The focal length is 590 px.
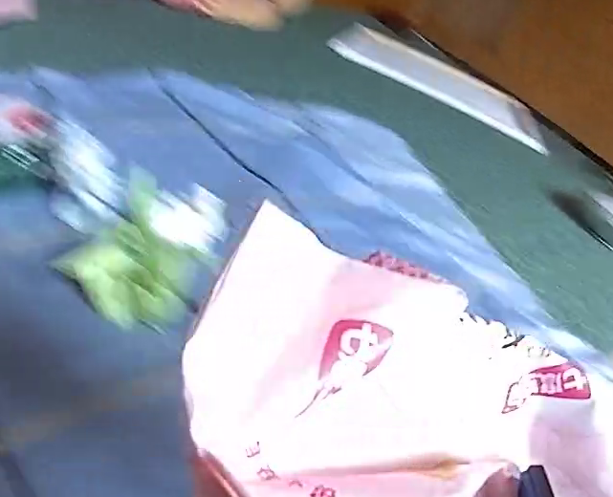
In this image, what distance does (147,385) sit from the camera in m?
0.323

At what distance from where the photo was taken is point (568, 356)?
0.503 meters

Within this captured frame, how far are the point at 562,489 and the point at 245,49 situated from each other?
0.977m

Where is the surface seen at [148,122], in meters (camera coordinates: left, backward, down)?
(0.169, -0.600, -0.135)

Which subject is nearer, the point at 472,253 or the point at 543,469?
the point at 543,469

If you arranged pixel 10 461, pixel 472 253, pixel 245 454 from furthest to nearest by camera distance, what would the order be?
pixel 472 253 > pixel 10 461 > pixel 245 454

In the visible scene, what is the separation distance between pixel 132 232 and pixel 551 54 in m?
1.464

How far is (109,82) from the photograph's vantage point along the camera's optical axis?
65.3 cm

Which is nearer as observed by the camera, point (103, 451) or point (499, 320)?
point (103, 451)

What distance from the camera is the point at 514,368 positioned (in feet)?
0.356

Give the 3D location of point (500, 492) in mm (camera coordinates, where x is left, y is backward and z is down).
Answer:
(-35, -98, 45)

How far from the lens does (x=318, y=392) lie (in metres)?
0.094

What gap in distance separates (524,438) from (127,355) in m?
0.277

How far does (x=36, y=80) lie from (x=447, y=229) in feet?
1.623

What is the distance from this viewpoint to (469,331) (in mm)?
108

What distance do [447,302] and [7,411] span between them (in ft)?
0.843

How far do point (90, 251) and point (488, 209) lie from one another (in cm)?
57.6

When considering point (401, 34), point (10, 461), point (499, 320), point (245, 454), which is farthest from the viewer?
point (401, 34)

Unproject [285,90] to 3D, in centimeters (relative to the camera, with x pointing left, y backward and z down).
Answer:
(3.8, -86.9, -23.9)

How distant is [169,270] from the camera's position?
342mm

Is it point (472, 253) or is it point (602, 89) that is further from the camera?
point (602, 89)

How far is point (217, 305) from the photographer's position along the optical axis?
100mm

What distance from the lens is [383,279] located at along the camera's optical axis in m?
0.106
